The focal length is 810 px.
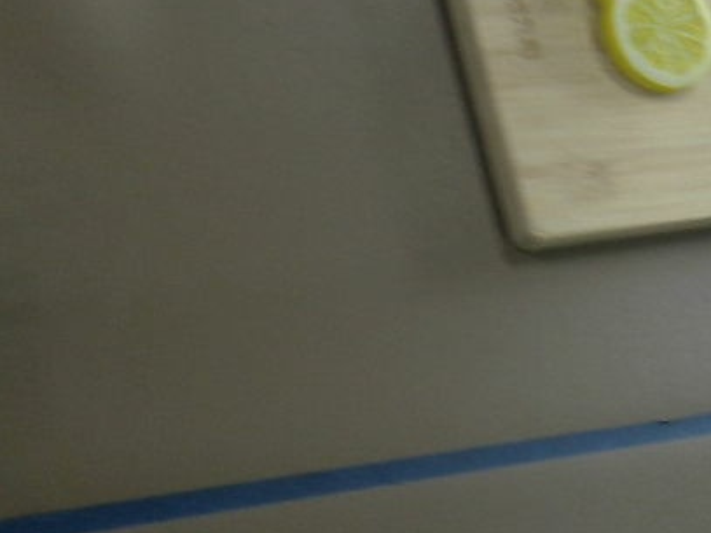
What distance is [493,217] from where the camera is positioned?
37.8cm

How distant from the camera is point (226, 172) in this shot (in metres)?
0.350

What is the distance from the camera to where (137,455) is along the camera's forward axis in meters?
0.313

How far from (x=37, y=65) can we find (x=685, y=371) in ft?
1.053

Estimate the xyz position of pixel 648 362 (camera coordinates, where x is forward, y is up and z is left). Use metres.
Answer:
(0.381, -0.046, -0.139)

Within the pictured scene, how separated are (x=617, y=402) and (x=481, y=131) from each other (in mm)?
142

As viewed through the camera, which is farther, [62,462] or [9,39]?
[9,39]

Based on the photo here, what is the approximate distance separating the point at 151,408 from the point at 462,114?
0.195 metres

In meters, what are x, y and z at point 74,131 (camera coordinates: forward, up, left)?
(0.337, 0.055, 0.115)

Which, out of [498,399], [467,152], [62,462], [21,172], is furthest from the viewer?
[467,152]

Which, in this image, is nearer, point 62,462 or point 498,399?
point 62,462

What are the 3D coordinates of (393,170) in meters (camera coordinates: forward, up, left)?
(0.371, 0.044, -0.018)

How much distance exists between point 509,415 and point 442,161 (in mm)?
120

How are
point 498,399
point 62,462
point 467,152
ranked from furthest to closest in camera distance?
point 467,152 → point 498,399 → point 62,462

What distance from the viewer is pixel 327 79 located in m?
0.373

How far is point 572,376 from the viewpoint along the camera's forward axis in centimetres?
36.9

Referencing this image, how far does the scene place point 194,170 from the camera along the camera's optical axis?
0.346m

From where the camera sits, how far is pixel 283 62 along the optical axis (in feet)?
1.212

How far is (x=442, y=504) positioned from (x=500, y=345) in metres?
0.075

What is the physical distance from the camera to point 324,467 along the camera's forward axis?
0.330m

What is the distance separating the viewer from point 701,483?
0.373 m

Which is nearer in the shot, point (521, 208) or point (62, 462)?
point (62, 462)

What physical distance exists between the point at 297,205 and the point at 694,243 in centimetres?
20.2
